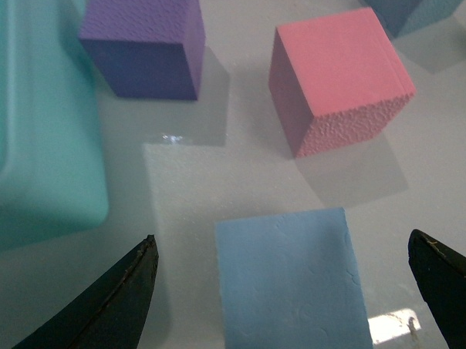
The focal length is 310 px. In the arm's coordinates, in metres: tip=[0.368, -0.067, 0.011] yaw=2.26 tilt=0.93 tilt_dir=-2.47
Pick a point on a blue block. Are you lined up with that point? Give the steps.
Blue block: pixel (406, 5)
Spot straight below the gripper: (264, 248)
Gap right in the image ≈ 0.112 m
Gap up in the image ≈ 0.183 m
Image right, in the arm's axes = (cos(yaw), sin(yaw)) = (cos(2.26), sin(2.26)) = (-0.636, 0.772)
Image up, in the arm's axes = (-sin(yaw), cos(yaw)) = (-0.772, -0.636)
Move = gap right × image right + gap up × image up = 0.112 × (-0.636, 0.772) + 0.183 × (-0.772, -0.636) = (-0.213, -0.030) m
Target = tip + move = (0.368, -0.067) + (-0.213, -0.030) = (0.155, -0.097) m
Distance to move = √((-0.213)² + (-0.030)²) = 0.215 m
Lined up (within 0.02 m)? 0.215 ≥ 0.02, so no
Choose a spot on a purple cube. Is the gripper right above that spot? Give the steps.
Purple cube: pixel (143, 36)
Spot straight below the gripper: (264, 248)
Gap right in the image ≈ -0.067 m
Gap up in the image ≈ 0.112 m
Image right, in the arm's axes = (cos(yaw), sin(yaw)) = (cos(2.26), sin(2.26)) = (-0.636, 0.772)
Image up, in the arm's axes = (-sin(yaw), cos(yaw)) = (-0.772, -0.636)
Move = gap right × image right + gap up × image up = -0.067 × (-0.636, 0.772) + 0.112 × (-0.772, -0.636) = (-0.044, -0.123) m
Target = tip + move = (0.368, -0.067) + (-0.044, -0.123) = (0.324, -0.190) m
Distance to move = √((-0.044)² + (-0.123)²) = 0.131 m
Lined up (within 0.02 m)? 0.131 ≥ 0.02, so no
